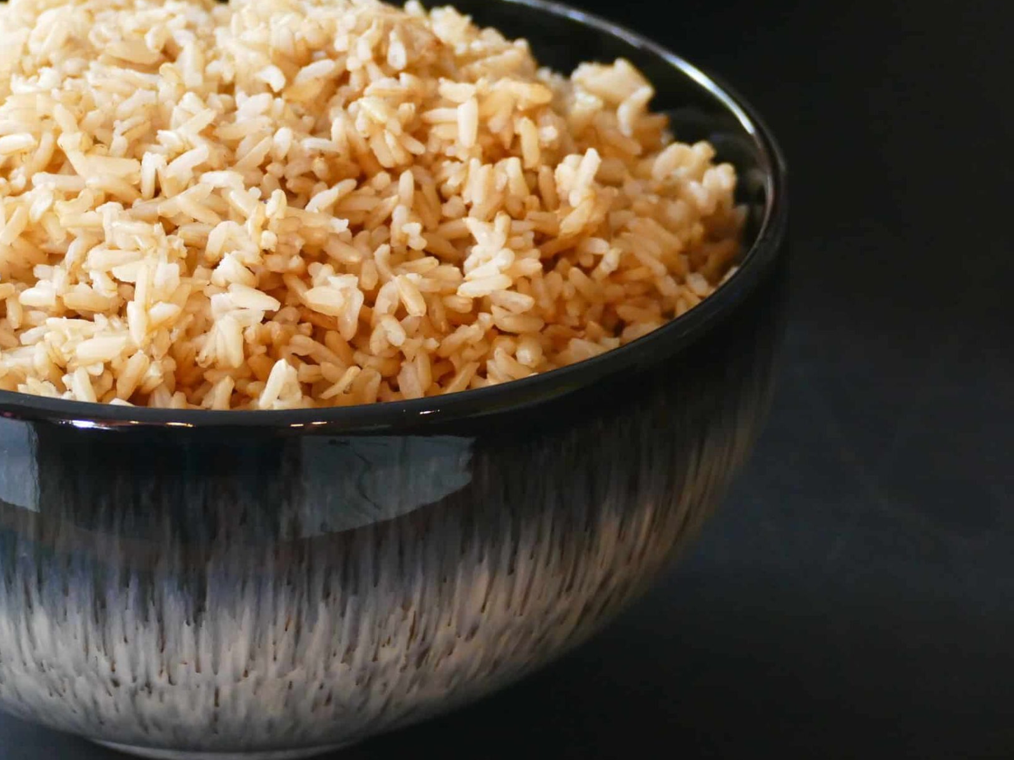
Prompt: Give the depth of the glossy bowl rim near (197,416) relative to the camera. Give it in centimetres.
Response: 29.5

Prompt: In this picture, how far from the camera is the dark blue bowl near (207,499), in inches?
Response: 11.7

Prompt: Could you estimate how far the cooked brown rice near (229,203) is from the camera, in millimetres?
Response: 329

